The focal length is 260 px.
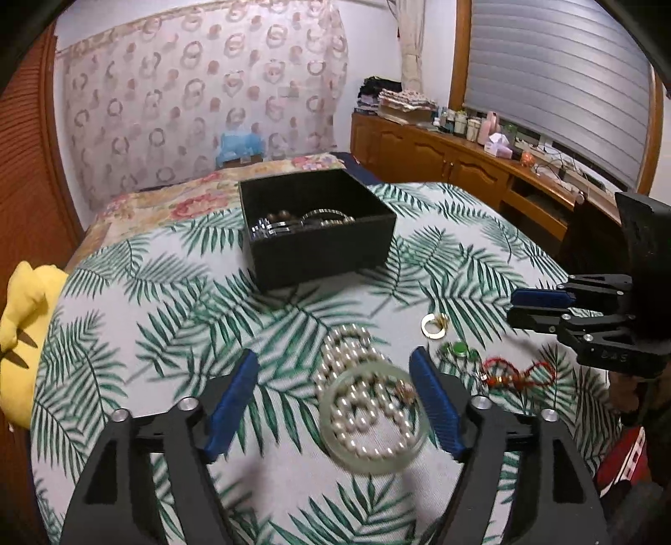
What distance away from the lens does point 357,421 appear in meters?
0.145

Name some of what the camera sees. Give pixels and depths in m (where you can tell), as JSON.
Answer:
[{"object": "pearl necklace", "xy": [352, 361]}, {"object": "gold ring", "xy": [434, 326]}, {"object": "pale jade bangle", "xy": [373, 424]}, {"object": "red cord bracelet", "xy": [520, 375]}, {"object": "black box", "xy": [318, 229], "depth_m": 0.194}]

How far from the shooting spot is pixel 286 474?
118mm

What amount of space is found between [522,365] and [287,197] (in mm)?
302

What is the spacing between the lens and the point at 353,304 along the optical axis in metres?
0.216

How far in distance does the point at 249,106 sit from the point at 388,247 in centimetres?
198.8

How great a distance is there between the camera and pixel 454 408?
0.231 ft

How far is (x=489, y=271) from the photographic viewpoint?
26.0cm

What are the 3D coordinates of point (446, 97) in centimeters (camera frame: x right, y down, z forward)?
(84.0, -142.4, 143.7)

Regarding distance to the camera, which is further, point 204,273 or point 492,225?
point 492,225

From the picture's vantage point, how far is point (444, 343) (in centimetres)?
19.0

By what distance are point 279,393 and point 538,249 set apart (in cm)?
40.3

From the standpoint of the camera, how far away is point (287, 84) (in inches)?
60.03

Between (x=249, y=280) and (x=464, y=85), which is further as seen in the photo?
(x=464, y=85)

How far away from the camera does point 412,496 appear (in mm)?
109

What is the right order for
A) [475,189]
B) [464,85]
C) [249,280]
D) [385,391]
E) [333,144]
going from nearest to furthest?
[385,391], [249,280], [475,189], [464,85], [333,144]

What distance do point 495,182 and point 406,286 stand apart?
120.6 centimetres

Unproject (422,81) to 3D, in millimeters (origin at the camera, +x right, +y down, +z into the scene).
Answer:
(710, -1668, 1527)
